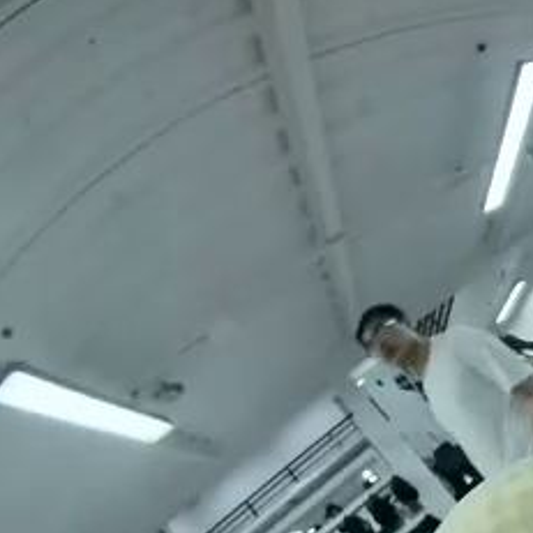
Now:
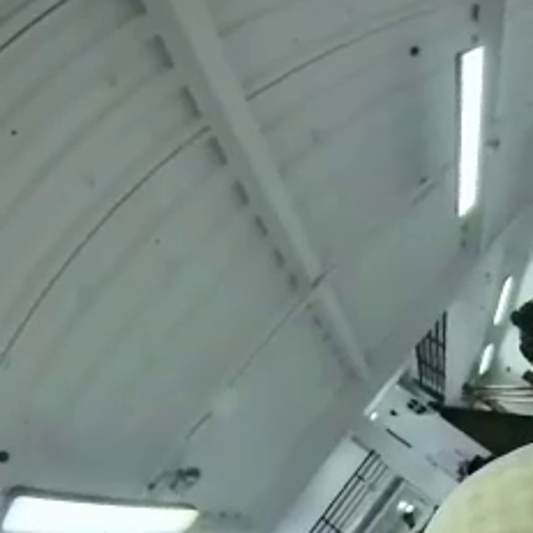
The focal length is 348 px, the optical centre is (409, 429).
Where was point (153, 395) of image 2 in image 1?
[157, 308]
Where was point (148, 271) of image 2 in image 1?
[182, 193]
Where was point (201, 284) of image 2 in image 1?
[227, 217]
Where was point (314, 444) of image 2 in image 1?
[295, 392]
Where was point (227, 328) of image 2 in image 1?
[240, 262]
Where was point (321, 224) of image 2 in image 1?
[352, 187]
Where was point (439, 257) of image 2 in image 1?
[458, 244]
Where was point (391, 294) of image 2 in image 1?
[402, 267]
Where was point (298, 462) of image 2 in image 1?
[276, 405]
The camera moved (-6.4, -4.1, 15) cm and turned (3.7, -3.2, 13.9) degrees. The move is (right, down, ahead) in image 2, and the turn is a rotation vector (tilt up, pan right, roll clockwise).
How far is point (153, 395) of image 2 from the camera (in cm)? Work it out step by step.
In image 1: (157, 308)
Lens distortion: too large to triangulate
Depth ≈ 166.7 cm
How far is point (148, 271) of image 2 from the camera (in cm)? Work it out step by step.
In image 1: (182, 193)
Lens distortion: too large to triangulate
Depth ≈ 126.0 cm
